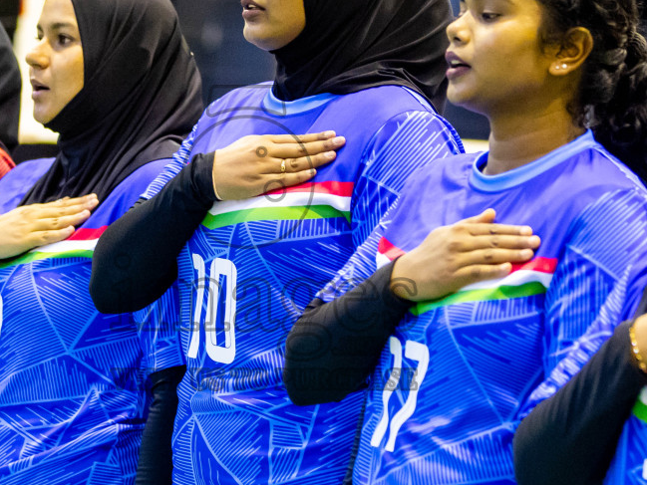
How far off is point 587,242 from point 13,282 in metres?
1.64

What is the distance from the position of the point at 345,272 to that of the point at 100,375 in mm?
944

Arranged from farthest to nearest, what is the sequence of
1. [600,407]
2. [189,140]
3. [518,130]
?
[189,140] > [518,130] > [600,407]

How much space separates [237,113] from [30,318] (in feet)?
1.86

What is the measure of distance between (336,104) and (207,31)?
13.8m

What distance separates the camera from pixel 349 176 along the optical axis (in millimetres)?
4599

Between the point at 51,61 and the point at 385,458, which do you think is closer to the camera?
the point at 385,458

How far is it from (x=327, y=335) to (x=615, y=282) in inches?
18.6

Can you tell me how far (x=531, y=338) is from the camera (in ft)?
13.2

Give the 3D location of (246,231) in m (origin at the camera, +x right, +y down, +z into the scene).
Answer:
(-0.11, -0.02, 4.68)

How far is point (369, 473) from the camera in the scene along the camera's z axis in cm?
425

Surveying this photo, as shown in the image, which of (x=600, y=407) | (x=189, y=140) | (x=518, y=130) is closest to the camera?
(x=600, y=407)

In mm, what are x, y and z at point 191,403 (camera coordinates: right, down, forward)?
(-198, 242, 4806)

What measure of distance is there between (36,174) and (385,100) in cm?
134

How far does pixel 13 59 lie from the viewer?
6.40 meters

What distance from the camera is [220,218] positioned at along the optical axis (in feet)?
15.6

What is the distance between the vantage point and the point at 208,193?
4662 millimetres

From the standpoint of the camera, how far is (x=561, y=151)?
415cm

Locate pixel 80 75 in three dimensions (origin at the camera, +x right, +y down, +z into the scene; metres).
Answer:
(-0.42, -0.29, 5.54)

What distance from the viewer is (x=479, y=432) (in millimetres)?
4016

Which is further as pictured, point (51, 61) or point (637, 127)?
point (51, 61)

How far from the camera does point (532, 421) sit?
3730 millimetres

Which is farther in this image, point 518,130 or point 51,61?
point 51,61
